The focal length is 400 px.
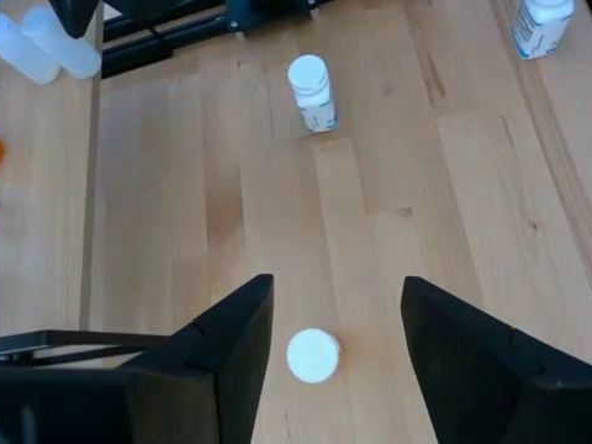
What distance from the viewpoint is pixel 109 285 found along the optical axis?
0.49 m

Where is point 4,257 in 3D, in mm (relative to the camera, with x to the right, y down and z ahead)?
(-260, 31, 356)

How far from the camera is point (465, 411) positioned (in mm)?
70

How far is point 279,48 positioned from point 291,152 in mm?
157

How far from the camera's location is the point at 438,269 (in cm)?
39.8

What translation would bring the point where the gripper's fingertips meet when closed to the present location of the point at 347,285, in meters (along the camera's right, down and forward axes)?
(0.042, 0.046, 0.308)

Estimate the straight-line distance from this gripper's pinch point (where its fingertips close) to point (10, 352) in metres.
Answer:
0.29

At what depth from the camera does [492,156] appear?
41.7 centimetres

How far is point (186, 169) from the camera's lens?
51.2cm

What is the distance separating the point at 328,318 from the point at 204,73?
0.37 meters

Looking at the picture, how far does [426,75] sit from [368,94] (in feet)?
0.23

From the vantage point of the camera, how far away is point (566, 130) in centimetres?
40.5

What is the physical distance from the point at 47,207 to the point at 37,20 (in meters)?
0.16

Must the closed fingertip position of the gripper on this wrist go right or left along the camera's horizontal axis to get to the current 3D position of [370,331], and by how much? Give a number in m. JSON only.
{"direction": "right", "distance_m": 0.063}

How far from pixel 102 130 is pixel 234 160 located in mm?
217

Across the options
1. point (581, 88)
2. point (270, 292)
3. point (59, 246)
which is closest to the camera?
point (270, 292)

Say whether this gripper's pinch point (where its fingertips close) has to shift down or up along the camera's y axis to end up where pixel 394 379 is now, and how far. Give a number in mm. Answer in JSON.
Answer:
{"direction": "down", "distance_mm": 131}

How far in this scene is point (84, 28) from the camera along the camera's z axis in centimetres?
34.2

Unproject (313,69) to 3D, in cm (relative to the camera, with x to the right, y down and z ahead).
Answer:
(1.8, -15.4, 40.5)

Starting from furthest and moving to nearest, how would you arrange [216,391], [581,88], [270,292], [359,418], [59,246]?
[581,88], [359,418], [59,246], [270,292], [216,391]

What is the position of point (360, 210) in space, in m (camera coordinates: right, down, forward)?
(0.071, -0.013, 0.437)

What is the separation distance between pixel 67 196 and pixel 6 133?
0.381ft

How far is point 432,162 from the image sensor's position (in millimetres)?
432

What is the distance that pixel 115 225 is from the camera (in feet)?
1.69

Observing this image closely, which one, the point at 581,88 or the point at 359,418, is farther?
the point at 581,88

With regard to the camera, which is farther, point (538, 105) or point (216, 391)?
point (538, 105)

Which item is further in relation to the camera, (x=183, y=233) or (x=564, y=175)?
(x=183, y=233)
